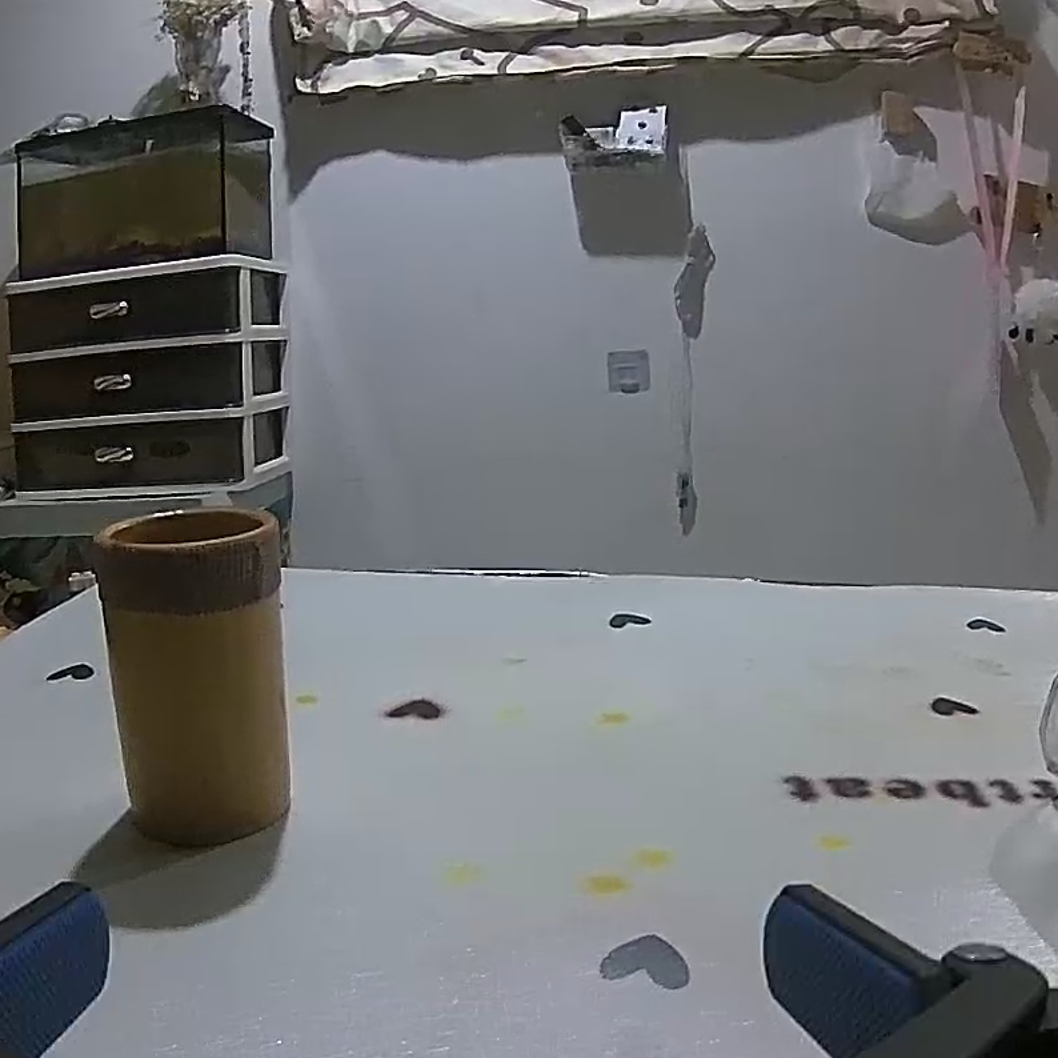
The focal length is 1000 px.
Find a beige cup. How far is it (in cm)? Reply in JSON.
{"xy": [189, 586], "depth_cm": 34.9}
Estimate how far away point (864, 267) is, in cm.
115.5
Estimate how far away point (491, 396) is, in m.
1.313
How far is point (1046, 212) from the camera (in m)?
1.056
